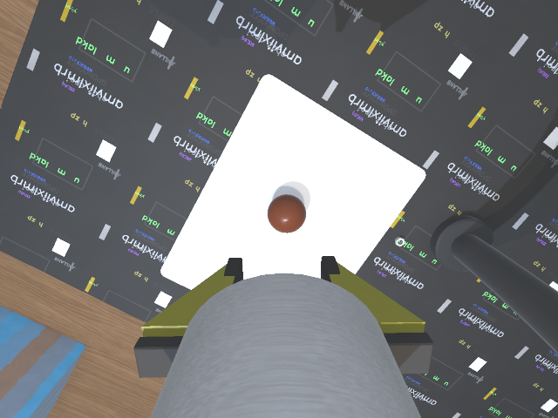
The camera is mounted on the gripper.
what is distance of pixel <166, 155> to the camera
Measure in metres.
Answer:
0.481 metres
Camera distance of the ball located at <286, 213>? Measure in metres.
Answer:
0.449 metres
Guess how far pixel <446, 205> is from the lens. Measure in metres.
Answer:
0.505 metres
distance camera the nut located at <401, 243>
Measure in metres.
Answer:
0.519 metres
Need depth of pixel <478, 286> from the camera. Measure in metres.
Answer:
0.547 metres
